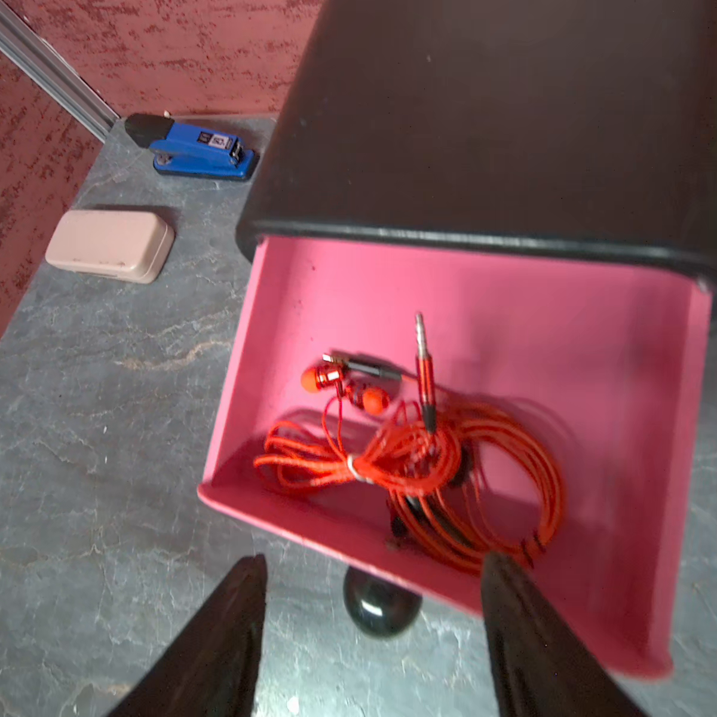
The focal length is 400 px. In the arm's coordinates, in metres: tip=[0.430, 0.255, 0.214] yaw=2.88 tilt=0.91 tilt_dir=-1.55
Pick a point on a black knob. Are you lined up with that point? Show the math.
Black knob: at (381, 606)
Spot straight below the gripper: (413, 566)
Offset right in the image: about -0.014 m
Offset up in the image: about -0.013 m
Image right, in the arm's axes = (cos(yaw), sin(yaw)) = (cos(2.88), sin(2.88)) = (-0.966, 0.259)
Image up, in the arm's axes = (-sin(yaw), cos(yaw)) = (-0.259, -0.966)
Move = offset right * image right + offset up * image up = -0.014 * (-0.966, 0.259) + (-0.013) * (-0.259, -0.966) = (0.017, 0.009) m
Goal = tip + move = (0.430, 0.255) + (0.017, 0.009) = (0.447, 0.264) m
Distance to move = sqrt(0.017^2 + 0.009^2) = 0.019 m
Lined up (within 0.02 m)? 0.019 < 0.02, so yes
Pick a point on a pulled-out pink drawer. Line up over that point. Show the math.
Pulled-out pink drawer: at (576, 339)
Spot straight below the gripper: (413, 566)
Offset right in the image: about 0.064 m
Offset up in the image: about 0.076 m
Image right, in the arm's axes = (cos(yaw), sin(yaw)) = (cos(2.88), sin(2.88)) = (-0.966, 0.259)
Image up, in the arm's axes = (-sin(yaw), cos(yaw)) = (-0.259, -0.966)
Move = offset right * image right + offset up * image up = 0.064 * (-0.966, 0.259) + 0.076 * (-0.259, -0.966) = (-0.082, -0.057) m
Goal = tip + move = (0.430, 0.255) + (-0.082, -0.057) = (0.348, 0.198) m
Distance to move = sqrt((-0.082)^2 + (-0.057)^2) = 0.100 m
Lined up before moving (within 0.02 m)? 0.100 >= 0.02, so no
